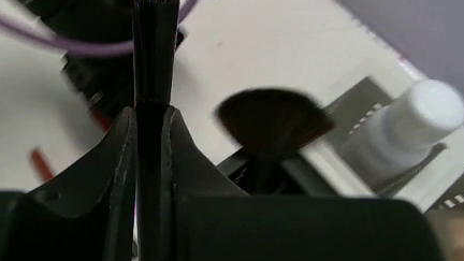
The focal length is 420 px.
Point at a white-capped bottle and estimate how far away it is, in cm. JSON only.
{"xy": [399, 135], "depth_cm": 27.0}
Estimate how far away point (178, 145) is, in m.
0.108
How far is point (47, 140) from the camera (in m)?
0.424
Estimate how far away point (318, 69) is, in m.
0.490
